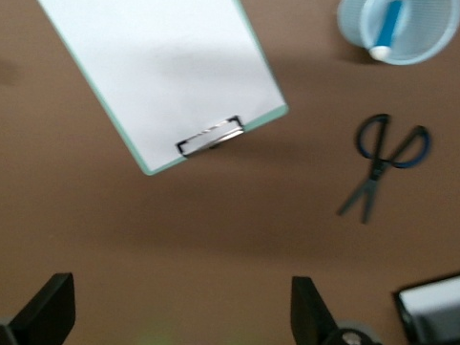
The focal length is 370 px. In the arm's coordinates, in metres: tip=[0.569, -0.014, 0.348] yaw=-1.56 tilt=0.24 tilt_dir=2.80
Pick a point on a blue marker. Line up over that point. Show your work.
Blue marker: pixel (381, 51)
Where the gripper would land: (221, 106)
Offset right in the picture ≈ 0.157 m
Offset up in the picture ≈ 0.080 m
Picture right, in the arm's axes = (cos(yaw), sin(yaw)) = (cos(-1.56), sin(-1.56)) = (0.011, -1.000)
Picture up, in the arm's axes = (-sin(yaw), cos(yaw)) = (1.000, 0.011)
Move = offset right · picture right + offset up · picture up = 0.157 · (0.011, -1.000) + 0.080 · (1.000, 0.011) = (0.082, -0.156) m
Goal = tip + move = (0.569, -0.014) + (0.082, -0.156) = (0.651, -0.170) m
Length of the move = √(0.082² + (-0.156)²) = 0.176 m
Lined up before the move (within 0.02 m)? 0.176 ≥ 0.02, so no
